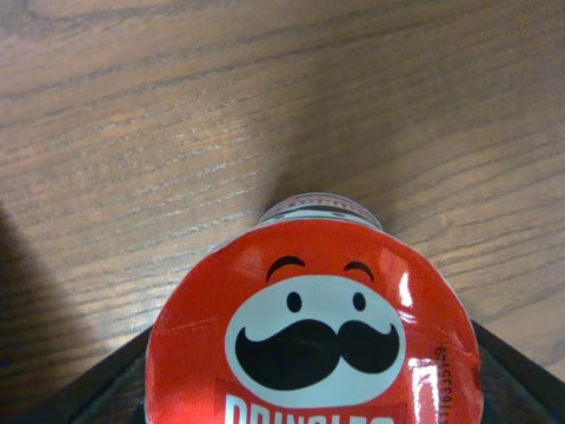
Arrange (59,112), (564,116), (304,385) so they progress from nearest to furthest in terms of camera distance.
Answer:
(304,385) < (564,116) < (59,112)

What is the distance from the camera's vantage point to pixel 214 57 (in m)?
0.172

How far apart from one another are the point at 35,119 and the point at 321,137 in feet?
0.434

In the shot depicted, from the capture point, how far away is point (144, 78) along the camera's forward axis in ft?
0.577

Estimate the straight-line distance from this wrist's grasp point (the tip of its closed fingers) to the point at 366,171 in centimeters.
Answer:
9.7

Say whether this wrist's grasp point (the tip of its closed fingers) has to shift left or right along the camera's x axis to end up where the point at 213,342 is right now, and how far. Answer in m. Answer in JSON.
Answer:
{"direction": "left", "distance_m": 0.019}

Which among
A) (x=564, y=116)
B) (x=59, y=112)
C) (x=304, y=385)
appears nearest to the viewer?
(x=304, y=385)

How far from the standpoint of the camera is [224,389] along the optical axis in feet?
0.228

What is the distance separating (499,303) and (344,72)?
12.7 centimetres

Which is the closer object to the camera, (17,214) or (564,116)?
(564,116)

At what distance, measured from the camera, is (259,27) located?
0.552ft

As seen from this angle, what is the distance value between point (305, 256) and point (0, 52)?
0.190 meters

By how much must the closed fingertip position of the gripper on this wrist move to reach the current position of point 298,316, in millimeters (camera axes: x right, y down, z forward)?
(-3, -15, -24)

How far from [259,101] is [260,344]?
12.6 centimetres

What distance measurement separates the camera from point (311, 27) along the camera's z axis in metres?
0.166

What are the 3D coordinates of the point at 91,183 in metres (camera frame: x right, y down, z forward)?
(-0.089, -0.013, 0.184)

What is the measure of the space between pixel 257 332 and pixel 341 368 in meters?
0.017

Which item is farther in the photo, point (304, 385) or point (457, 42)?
point (457, 42)

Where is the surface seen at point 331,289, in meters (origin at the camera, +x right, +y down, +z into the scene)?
(0.009, 0.014, 0.071)

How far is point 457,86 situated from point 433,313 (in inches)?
5.04

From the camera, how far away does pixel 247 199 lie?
0.177 m

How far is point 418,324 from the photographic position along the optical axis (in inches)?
2.73

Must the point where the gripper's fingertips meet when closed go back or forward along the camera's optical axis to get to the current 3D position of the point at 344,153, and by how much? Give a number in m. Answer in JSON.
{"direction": "forward", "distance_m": 0.075}

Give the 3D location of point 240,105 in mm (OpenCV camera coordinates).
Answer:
(-18, -48, 173)

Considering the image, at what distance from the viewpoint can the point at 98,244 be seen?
0.612ft

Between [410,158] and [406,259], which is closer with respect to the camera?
[406,259]

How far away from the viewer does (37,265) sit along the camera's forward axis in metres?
0.191
